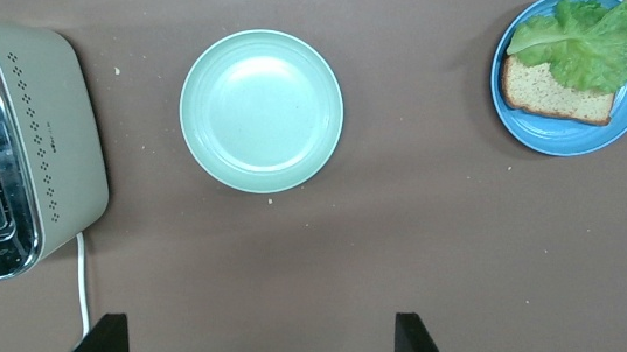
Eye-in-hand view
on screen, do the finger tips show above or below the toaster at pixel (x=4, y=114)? Below.
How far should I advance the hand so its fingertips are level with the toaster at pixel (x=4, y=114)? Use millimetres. 237 mm.
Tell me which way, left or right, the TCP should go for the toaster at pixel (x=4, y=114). Left.
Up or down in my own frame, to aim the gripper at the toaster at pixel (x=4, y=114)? Up.
